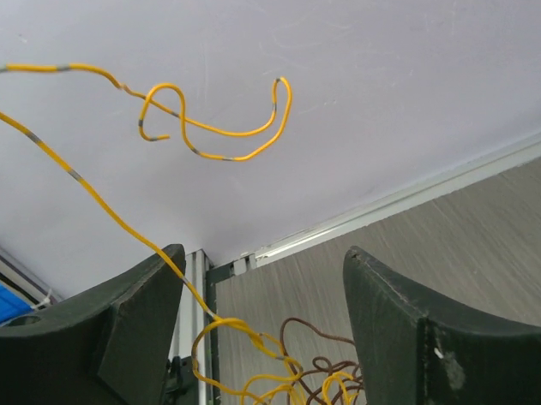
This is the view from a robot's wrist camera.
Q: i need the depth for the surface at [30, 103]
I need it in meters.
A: I'd estimate 0.484 meters.
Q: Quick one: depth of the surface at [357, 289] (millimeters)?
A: It's 121 millimeters away.
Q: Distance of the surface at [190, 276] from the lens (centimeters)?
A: 63.5 centimeters from the camera.
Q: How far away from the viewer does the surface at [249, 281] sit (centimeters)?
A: It's 57.9 centimeters away.
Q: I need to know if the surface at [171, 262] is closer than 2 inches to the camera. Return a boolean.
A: False
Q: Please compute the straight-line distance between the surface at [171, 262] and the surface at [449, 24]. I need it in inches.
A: It comes to 21.4 inches.
